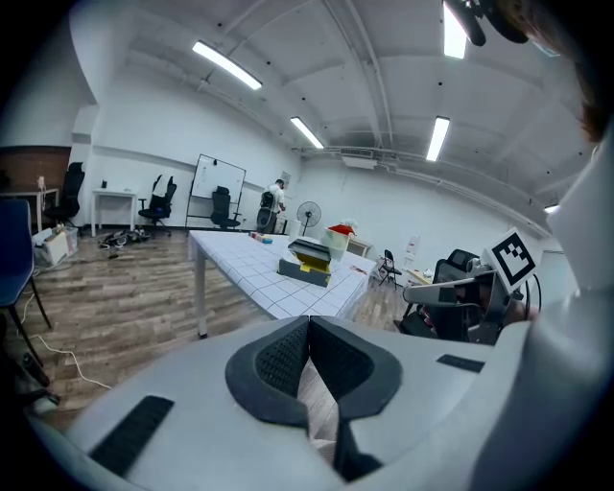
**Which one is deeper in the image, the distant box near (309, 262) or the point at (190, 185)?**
point at (190, 185)

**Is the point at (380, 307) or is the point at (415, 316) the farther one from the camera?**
point at (380, 307)

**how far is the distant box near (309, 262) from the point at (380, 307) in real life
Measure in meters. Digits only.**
2.01

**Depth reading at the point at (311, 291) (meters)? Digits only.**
0.46

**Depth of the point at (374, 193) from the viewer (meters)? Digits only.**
3.81

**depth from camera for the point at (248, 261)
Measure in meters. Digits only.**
0.54

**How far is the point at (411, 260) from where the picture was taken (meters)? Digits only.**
3.29

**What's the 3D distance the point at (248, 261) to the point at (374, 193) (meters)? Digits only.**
4.20

